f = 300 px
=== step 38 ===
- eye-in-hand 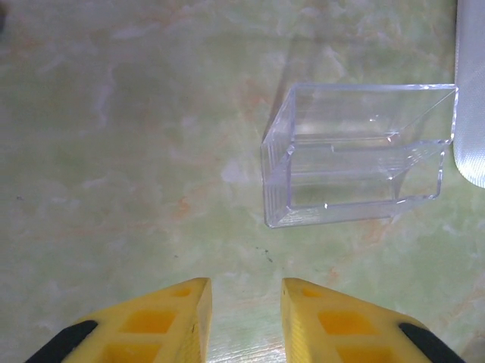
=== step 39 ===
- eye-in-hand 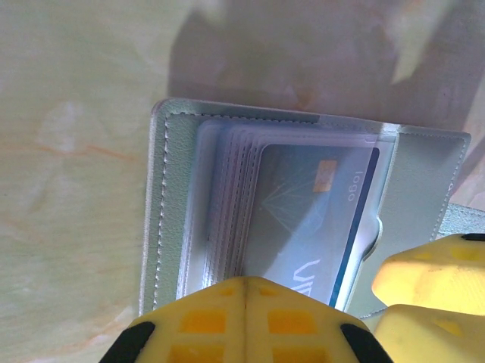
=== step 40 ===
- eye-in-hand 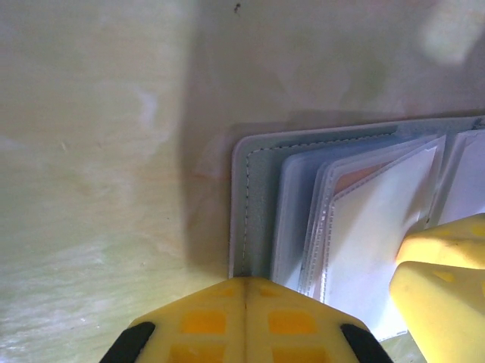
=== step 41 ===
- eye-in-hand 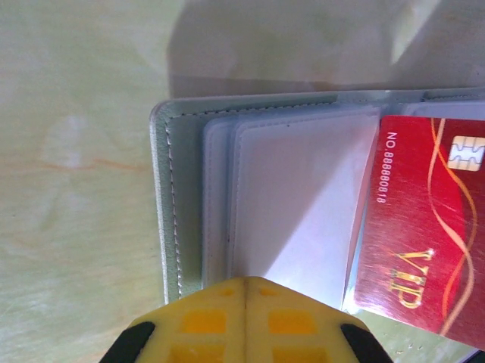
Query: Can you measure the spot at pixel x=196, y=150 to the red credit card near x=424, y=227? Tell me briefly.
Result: Around 3.1 inches.
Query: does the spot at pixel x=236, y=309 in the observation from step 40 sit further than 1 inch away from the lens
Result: yes
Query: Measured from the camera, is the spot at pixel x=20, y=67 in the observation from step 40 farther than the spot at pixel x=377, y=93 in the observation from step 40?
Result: no
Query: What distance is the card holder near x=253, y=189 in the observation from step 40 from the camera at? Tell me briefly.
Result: About 3.2 inches.
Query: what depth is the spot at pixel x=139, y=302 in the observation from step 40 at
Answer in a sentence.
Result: It's 3.2 inches away.
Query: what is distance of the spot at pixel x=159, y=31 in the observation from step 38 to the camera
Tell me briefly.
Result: Around 7.9 inches.
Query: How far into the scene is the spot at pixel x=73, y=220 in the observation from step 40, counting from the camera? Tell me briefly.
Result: 2.5 inches.
